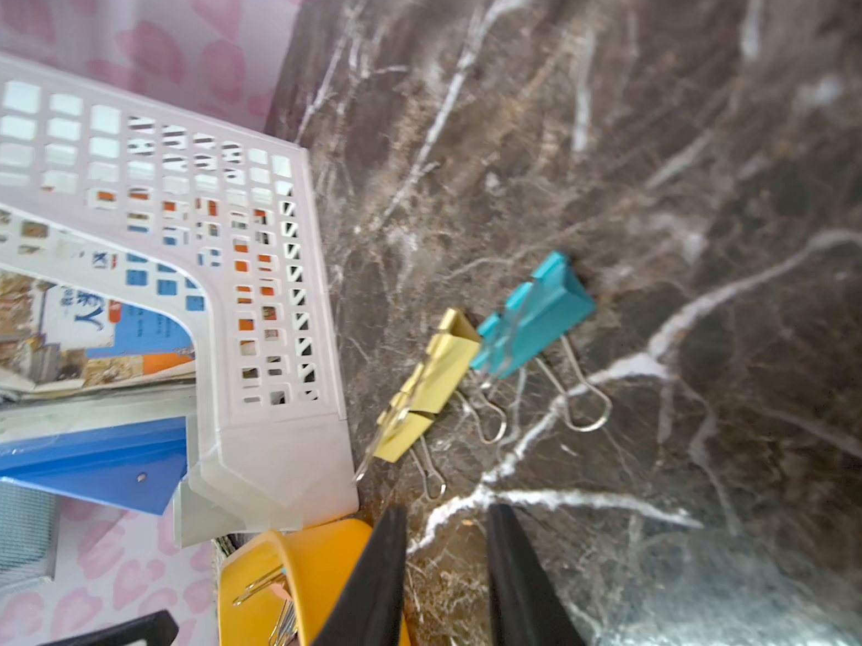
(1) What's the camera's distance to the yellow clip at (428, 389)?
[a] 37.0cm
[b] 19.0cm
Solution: b
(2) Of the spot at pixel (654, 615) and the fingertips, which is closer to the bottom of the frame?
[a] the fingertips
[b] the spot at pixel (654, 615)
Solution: b
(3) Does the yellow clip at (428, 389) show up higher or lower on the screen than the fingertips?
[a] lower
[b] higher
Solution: b
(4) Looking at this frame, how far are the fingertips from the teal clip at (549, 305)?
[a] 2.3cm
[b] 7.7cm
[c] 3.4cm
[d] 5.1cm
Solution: b
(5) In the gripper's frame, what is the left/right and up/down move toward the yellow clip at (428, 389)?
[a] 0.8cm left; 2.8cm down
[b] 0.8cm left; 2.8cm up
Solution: a
